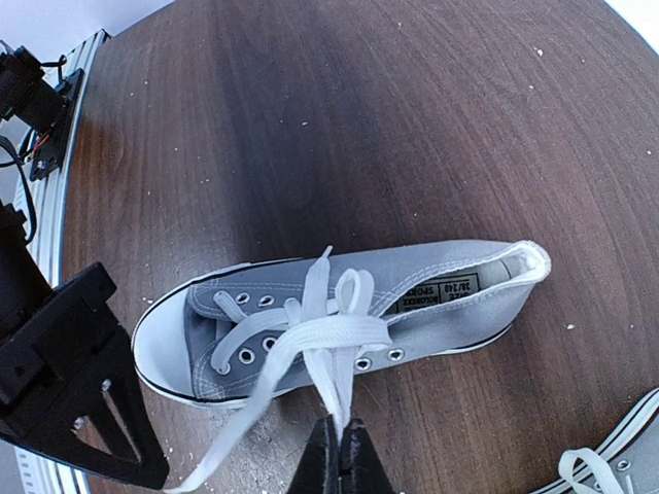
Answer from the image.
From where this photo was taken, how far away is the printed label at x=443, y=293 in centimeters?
16.4 centimeters
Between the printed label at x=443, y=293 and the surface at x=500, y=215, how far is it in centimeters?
9.5 centimeters
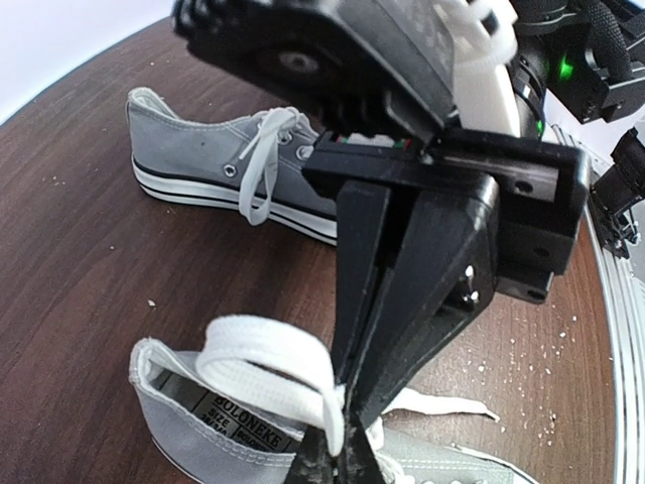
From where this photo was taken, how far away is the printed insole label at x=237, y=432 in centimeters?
14.6 centimeters
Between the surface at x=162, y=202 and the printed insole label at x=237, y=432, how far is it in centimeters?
17.3 centimeters
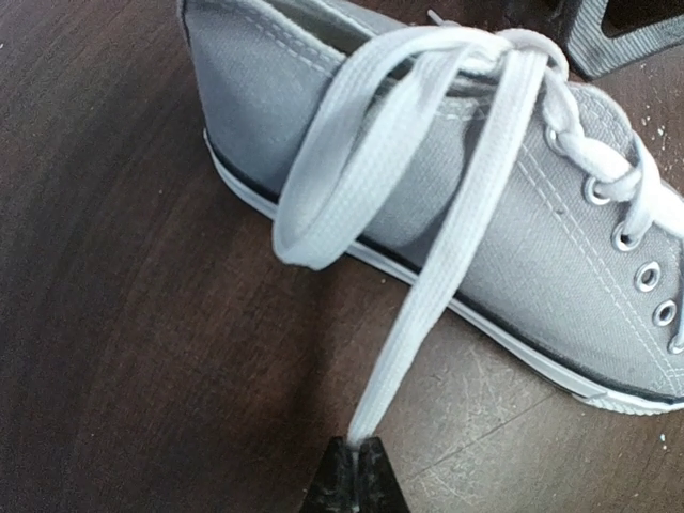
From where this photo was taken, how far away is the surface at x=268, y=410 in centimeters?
11.2 centimeters
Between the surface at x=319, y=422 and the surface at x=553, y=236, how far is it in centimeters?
9.2 centimeters
